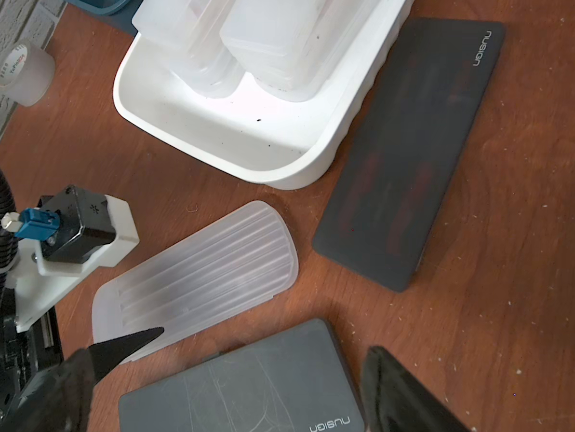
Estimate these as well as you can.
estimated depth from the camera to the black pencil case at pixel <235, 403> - 24.4 centimeters
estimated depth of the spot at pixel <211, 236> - 30.5 centimeters
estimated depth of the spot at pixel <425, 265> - 25.2 centimeters
